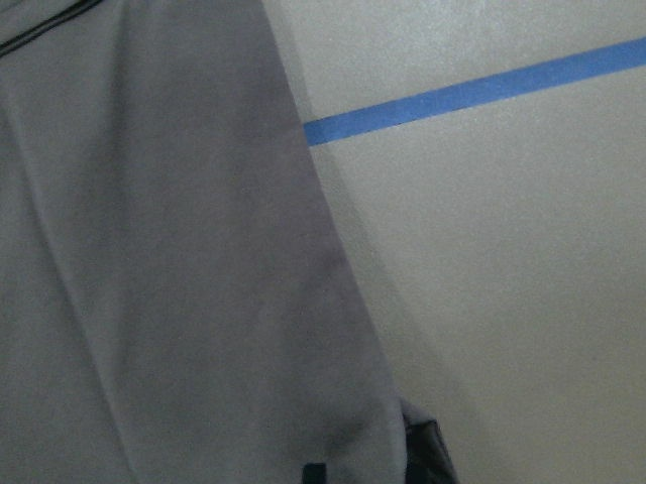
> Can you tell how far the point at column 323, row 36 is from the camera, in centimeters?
18.9 cm
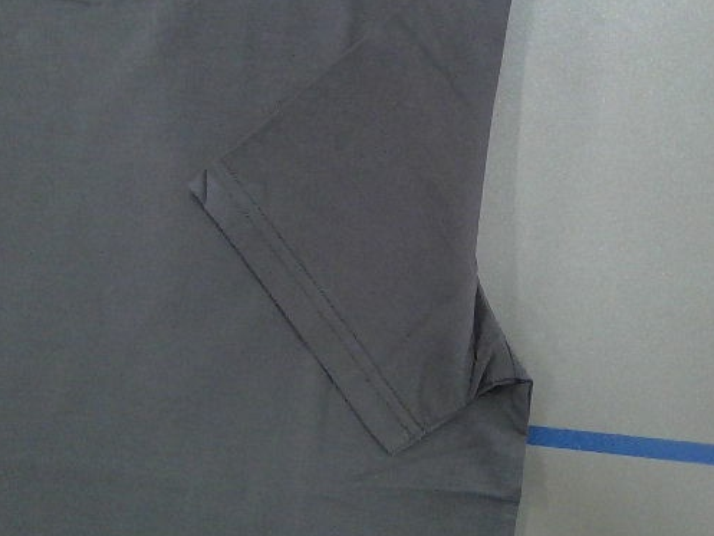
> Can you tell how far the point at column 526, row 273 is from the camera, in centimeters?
32.4 cm
